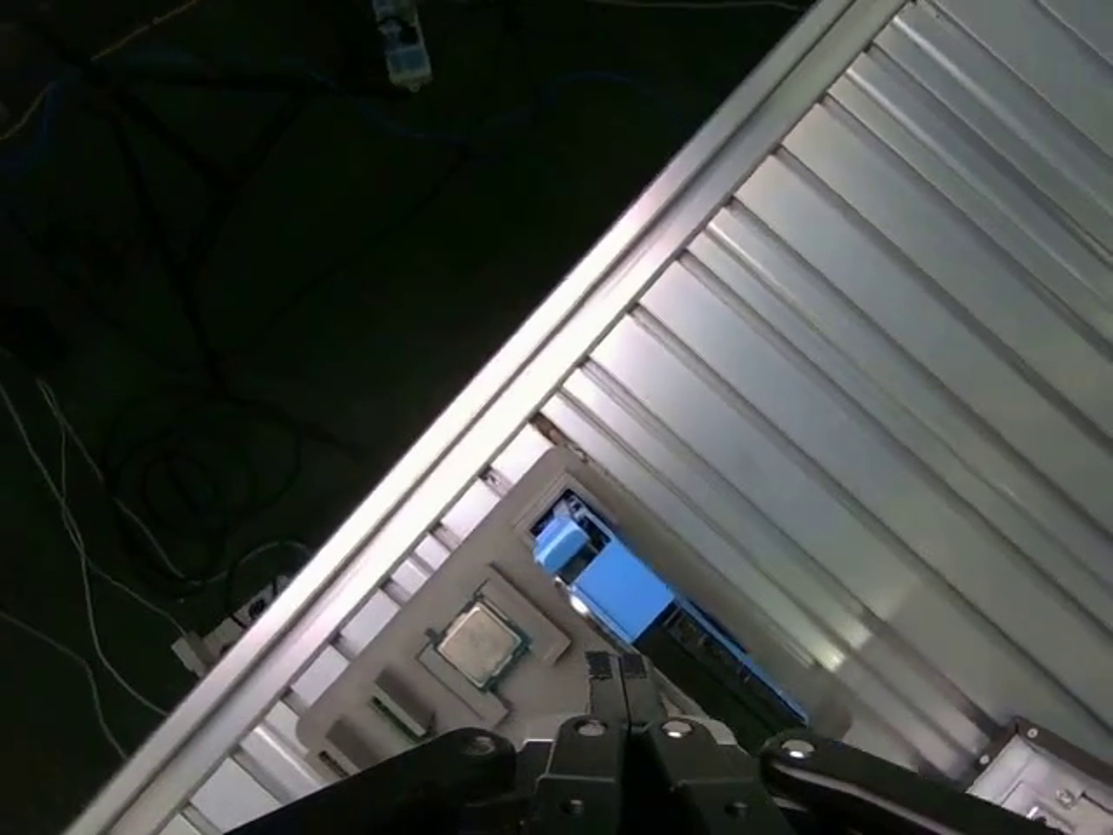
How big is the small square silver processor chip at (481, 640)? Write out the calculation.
Real size ≈ 3.4 cm
Endpoints: (457, 669), (502, 618)
Size in the image = √((502 - 457)² + (669 - 618)²) = 68 px
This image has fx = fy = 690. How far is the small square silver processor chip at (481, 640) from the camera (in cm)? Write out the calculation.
Distance = focal length × real size / size in the image = 690 × 3.4 / 68 = 34.5 cm
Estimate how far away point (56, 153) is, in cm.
119.6
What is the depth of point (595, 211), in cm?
122.0
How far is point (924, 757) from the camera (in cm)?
36.6
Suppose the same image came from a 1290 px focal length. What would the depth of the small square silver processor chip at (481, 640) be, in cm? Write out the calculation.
Distance = focal length × real size / size in the image = 1290 × 3.4 / 68 = 64.5 cm
